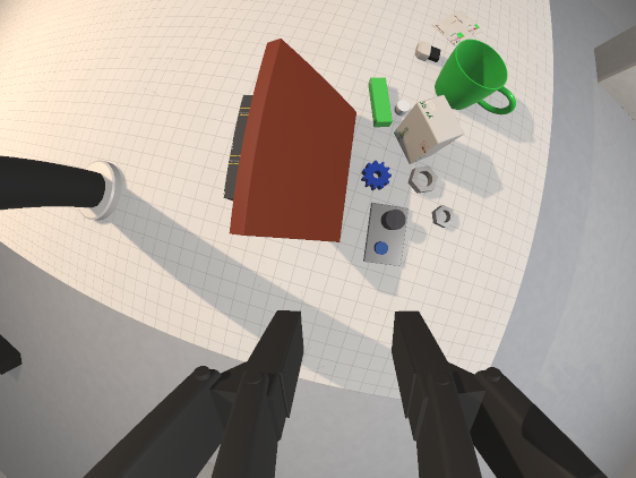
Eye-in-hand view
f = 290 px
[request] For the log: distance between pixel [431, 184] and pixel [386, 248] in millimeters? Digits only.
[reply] 103
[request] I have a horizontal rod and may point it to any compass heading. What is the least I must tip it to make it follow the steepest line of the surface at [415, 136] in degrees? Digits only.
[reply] 90
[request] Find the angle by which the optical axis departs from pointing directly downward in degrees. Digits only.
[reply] 1
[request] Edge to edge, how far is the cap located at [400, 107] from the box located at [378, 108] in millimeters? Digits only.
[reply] 11
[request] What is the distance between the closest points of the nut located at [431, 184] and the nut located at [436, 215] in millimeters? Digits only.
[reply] 24
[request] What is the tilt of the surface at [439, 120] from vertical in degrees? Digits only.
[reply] 90
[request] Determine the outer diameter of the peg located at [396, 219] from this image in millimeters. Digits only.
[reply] 24
